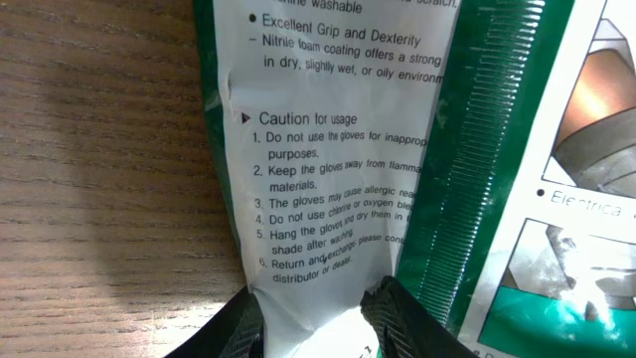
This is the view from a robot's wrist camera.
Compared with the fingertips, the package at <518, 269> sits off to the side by 0.06 m to the right.
